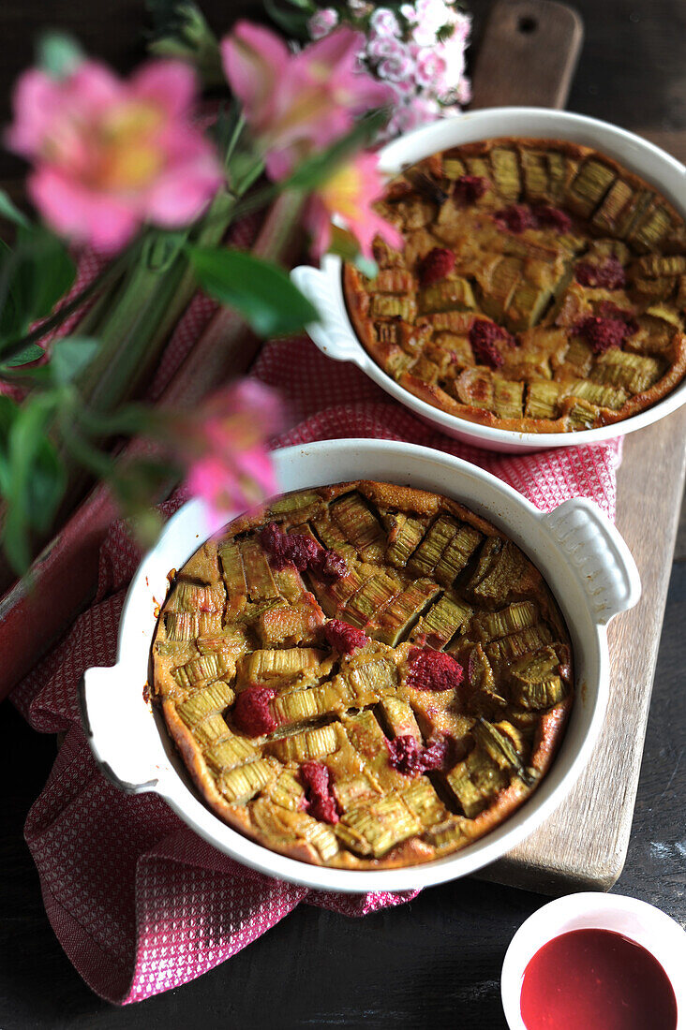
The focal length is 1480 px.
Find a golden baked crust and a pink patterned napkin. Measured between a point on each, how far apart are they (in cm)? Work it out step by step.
Golden baked crust: pixel (371, 685), depth ~ 64.3 cm
Pink patterned napkin: pixel (136, 843), depth ~ 66.6 cm
Offset across the image ~ 12.9 cm
Depth offset = 66.6 - 64.3 = 2.3 cm
Straight-line distance = sqrt(offset across the image**2 + depth offset**2) = sqrt(12.9**2 + 2.3**2) = 13.1 cm
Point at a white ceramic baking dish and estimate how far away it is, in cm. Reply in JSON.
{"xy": [548, 543], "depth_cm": 65.5}
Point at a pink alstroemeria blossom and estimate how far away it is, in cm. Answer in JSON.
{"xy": [113, 150], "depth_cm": 42.3}
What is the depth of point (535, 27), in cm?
84.8
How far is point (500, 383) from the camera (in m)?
0.74
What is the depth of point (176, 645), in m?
0.65
